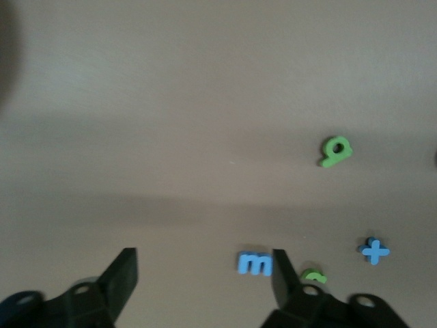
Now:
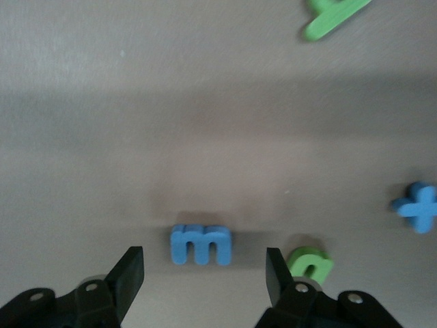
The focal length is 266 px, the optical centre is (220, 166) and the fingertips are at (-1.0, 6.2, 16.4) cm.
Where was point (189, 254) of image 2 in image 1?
[248, 268]
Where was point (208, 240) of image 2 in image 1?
[260, 260]
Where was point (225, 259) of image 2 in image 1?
[268, 272]
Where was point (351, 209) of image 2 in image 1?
[337, 249]
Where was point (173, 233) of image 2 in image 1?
[242, 255]
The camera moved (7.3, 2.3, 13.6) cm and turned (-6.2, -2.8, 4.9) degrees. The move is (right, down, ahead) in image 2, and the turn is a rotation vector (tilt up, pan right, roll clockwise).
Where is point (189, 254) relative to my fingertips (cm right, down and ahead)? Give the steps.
Same point in image 1: (248, 268)
Lens distortion: small
Corrected for the turn = (248, 268) rotated by (6.2, 2.8, -4.9) degrees = (267, 234)
Parallax in x = 267 − 189 = 78 px
Pixels from centre = 267 − 220 = 47 px
Depth = (focal length × move right − pixels from centre × move ahead) / parallax = (266 × 7.3 − 47 × 13.6) / 78 = (1941.8 − 639.2) / 78 = 1302.6 / 78 = 16.7 cm
Right of the camera = (x − centre x) × depth / focal length = (189 − 220) × 16.7 / 266 = -1.9 cm
Down from the camera = (y − centre y) × depth / focal length = (254 − 166) × 16.7 / 266 = 5.5 cm
Offset = (right, down, depth) − fingertips = (-1.9, 5.5, 16.7) − (-1.0, 6.2, 16.4) = (-0.9, -0.7, 0.3) cm
Between the fingers? yes
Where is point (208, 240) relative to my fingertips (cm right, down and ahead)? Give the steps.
Same point in image 1: (260, 260)
Lens distortion: small
Corrected for the turn = (260, 260) rotated by (6.2, 2.8, -4.9) degrees = (278, 225)
Parallax in x = 278 − 208 = 70 px
Pixels from centre = 278 − 220 = 58 px
Depth = (focal length × move right − pixels from centre × move ahead) / parallax = (266 × 7.3 − 58 × 13.6) / 70 = (1941.8 − 788.8) / 70 = 1153 / 70 = 16.5 cm
Right of the camera = (x − centre x) × depth / focal length = (208 − 220) × 16.5 / 266 = -0.7 cm
Down from the camera = (y − centre y) × depth / focal length = (240 − 166) × 16.5 / 266 = 4.6 cm
Offset = (right, down, depth) − fingertips = (-0.7, 4.6, 16.5) − (-1.0, 6.2, 16.4) = (0.3, -1.6, 0.1) cm
Between the fingers? maybe
